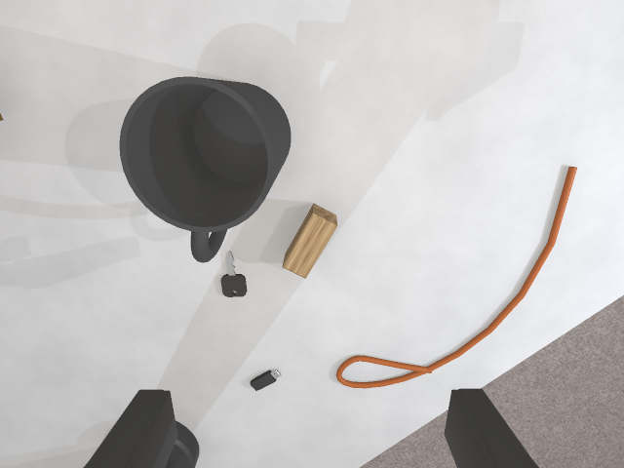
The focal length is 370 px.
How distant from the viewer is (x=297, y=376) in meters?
0.36

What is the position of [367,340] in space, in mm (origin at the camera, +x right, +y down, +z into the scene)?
(51, 99, 342)

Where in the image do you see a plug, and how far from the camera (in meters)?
[264, 379], 0.353 meters

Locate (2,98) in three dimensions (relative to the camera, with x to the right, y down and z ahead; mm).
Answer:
(-229, -100, 273)

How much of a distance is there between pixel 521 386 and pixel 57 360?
1.52 m

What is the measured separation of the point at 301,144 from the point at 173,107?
97 millimetres

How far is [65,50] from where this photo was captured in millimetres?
260

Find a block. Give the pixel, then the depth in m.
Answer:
(310,241), 0.276 m

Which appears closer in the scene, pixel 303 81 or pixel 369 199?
pixel 303 81

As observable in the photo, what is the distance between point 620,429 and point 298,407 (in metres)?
1.73

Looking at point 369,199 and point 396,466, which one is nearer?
point 369,199

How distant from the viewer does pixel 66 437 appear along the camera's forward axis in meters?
0.40

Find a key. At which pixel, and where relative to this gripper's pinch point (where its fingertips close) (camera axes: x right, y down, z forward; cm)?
(233, 280), offset (-6.7, -0.5, 22.4)

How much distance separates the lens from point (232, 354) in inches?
13.83

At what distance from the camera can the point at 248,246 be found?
31.0cm

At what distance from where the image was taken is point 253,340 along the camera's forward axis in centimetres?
34.5

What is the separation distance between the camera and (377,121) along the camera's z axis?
272 millimetres

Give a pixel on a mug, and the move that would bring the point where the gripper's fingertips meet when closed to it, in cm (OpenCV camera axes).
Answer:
[204, 154], offset (-8.1, -10.6, 18.6)

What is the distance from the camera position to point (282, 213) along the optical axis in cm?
29.9

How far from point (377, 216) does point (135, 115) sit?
18.9 cm

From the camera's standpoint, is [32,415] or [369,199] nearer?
[369,199]
